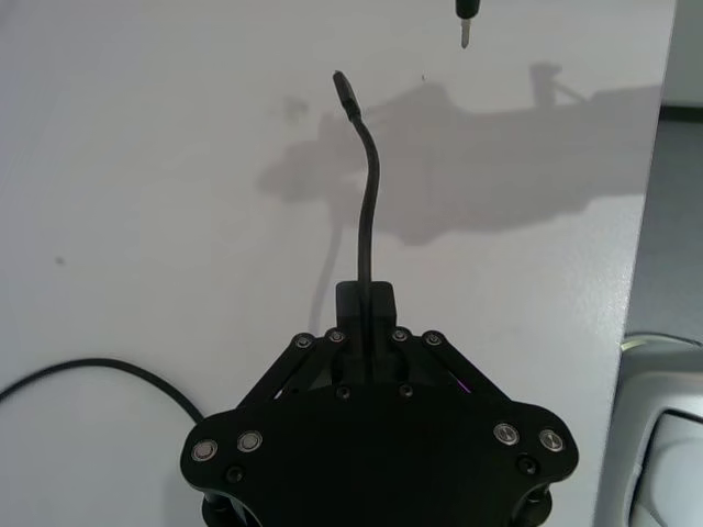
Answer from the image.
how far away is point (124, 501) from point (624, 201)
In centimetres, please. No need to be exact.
That's roughly 34 centimetres.
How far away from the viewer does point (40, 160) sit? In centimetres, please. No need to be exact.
About 32 centimetres from the camera.
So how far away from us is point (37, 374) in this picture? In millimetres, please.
I'd estimate 264 millimetres.
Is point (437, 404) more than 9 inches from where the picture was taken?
no
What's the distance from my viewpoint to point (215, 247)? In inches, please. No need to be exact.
It's about 11 inches away.
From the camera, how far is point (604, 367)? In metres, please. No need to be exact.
Depth: 0.24 metres.
